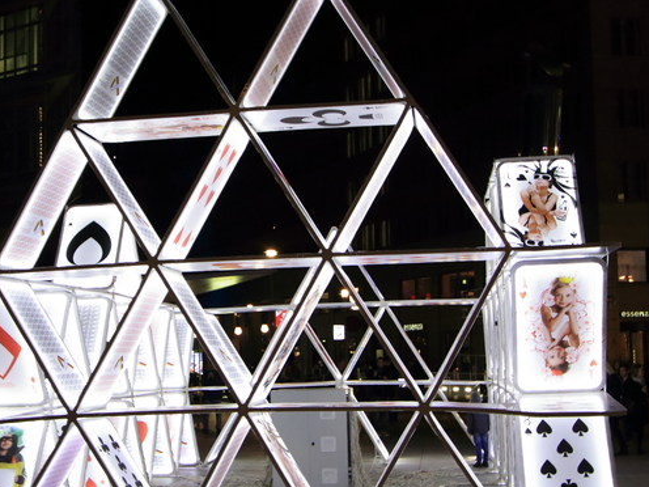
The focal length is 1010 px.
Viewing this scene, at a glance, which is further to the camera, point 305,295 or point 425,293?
point 425,293

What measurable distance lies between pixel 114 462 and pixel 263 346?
4251 cm

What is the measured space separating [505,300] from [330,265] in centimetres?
339

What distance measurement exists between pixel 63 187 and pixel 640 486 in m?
9.00

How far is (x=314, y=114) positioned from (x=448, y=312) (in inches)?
1717

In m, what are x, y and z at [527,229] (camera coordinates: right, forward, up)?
(2.31, 11.67, 0.16)

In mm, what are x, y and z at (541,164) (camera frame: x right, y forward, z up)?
(2489, 11826, 911)

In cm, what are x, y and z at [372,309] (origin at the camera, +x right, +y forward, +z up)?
(90, 1917, -125)

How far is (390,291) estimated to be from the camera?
57067 mm

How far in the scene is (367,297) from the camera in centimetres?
5037

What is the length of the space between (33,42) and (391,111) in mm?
28905

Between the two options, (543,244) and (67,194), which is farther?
(543,244)

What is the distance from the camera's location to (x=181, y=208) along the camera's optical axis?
9.20 meters

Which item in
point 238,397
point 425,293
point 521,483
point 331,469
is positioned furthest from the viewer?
point 425,293

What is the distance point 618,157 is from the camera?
4152cm

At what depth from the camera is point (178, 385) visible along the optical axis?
61.6ft

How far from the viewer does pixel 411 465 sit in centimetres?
1707

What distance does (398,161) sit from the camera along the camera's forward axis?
51.6 m

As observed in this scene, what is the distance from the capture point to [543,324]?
10.5 meters

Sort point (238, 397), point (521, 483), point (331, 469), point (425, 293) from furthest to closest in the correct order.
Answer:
1. point (425, 293)
2. point (331, 469)
3. point (521, 483)
4. point (238, 397)

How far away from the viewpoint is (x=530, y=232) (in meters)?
11.7

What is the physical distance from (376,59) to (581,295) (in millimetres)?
3219
